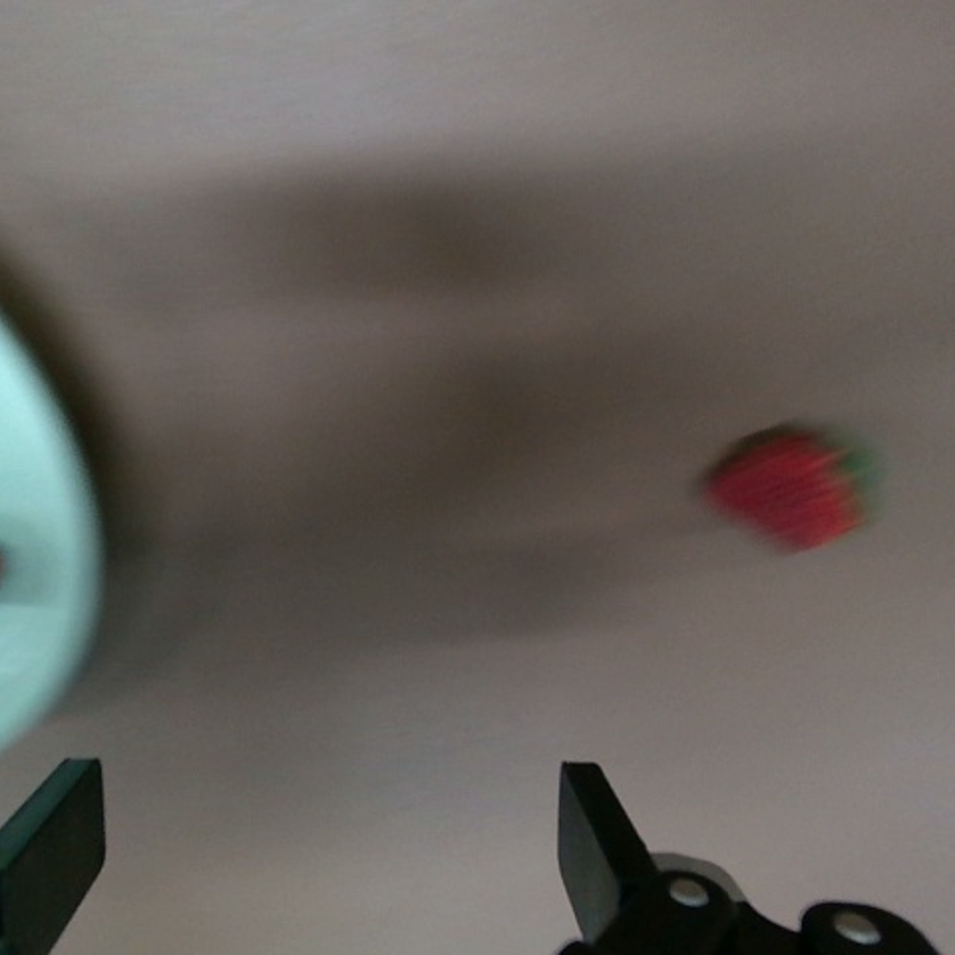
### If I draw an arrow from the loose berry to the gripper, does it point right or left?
Left

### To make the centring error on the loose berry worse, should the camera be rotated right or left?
Left

